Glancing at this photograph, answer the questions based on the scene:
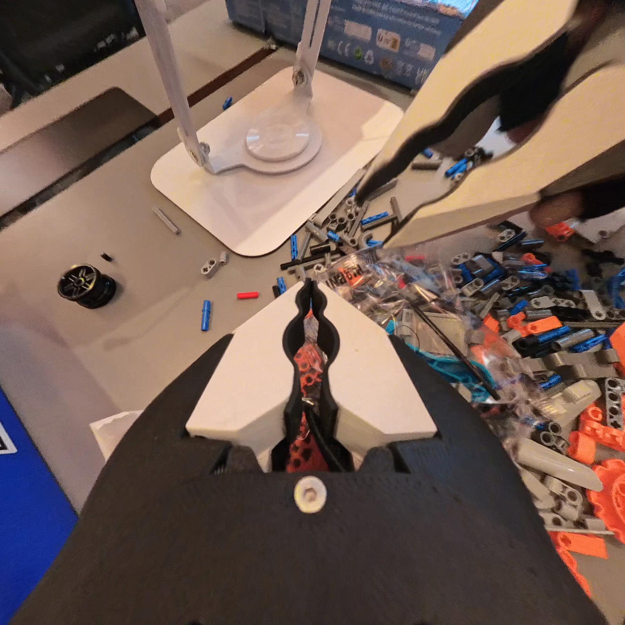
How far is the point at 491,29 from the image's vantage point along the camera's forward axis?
101 mm

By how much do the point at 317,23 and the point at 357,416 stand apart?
0.31 m

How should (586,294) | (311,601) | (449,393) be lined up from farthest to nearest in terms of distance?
(586,294)
(449,393)
(311,601)

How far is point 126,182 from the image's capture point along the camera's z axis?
0.856 feet

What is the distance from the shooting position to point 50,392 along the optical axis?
18.8cm

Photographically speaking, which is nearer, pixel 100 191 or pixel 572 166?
pixel 572 166

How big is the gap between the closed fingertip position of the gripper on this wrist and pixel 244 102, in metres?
0.26

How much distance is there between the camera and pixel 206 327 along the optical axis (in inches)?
7.66

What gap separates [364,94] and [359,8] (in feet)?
0.23

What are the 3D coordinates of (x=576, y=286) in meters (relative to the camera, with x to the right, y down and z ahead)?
(0.187, -0.018, 0.185)

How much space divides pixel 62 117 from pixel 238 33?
0.804 ft

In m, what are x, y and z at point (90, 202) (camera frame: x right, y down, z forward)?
(-0.215, -0.107, 0.254)

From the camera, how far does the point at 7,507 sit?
12.7 centimetres

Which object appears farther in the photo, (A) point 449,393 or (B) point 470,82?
(B) point 470,82

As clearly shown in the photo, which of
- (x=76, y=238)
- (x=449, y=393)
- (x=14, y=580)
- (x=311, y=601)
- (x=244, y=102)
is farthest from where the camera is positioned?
(x=244, y=102)

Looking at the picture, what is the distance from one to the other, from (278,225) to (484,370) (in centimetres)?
18.5

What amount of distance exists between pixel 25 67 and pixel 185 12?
1.78m

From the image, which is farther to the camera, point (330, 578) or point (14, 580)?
point (14, 580)

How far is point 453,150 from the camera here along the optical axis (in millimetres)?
152

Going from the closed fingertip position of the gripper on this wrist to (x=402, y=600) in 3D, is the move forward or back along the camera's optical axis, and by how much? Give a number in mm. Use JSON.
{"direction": "back", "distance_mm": 114}

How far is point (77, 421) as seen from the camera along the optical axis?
0.18 meters

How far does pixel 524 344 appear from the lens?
0.17 m

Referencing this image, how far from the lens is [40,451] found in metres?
0.17

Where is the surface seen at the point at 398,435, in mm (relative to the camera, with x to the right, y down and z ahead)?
(21, 30, 63)

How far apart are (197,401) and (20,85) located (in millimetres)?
1301

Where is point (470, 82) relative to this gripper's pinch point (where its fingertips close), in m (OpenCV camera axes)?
(0.064, -0.078, -0.045)

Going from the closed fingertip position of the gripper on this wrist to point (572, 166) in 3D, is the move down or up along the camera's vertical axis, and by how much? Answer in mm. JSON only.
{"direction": "up", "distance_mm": 36}
